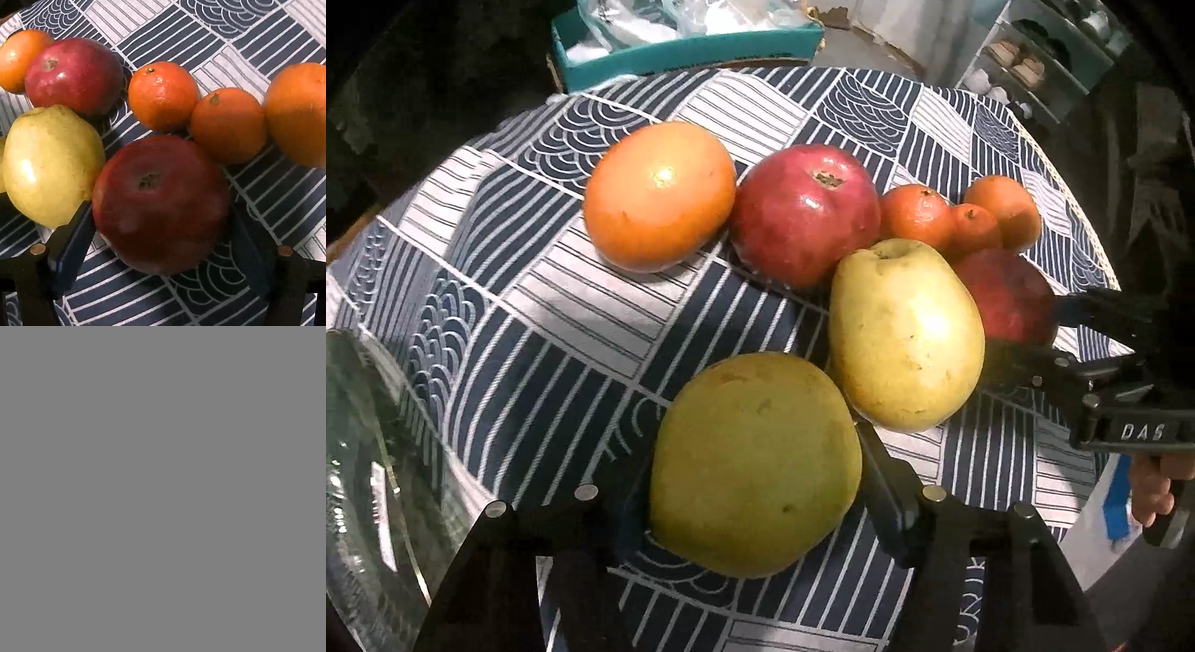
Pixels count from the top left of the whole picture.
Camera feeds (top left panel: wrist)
1. From this vantage point, how far off is the point at (309,175)? In cm, please. Return JSON.
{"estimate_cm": 12.4}
2. From this vantage point, how far off is the point at (161,242)? In cm, please. Return JSON.
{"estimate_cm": 8.4}
3. From this vantage point, how far off is the point at (281,12)? In cm, please. Return JSON.
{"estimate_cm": 14.3}
